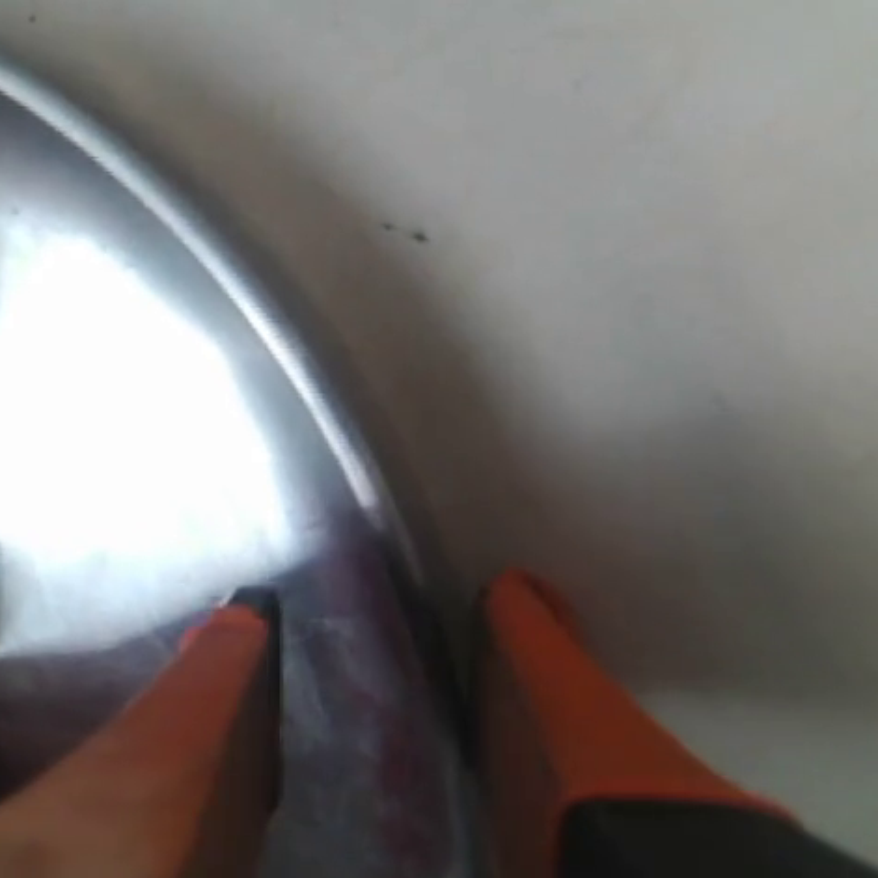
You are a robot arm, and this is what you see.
Prompt: The gripper tips — how far from the tiny dark fleck at pixel (416, 235)?
Response: 5.9 centimeters

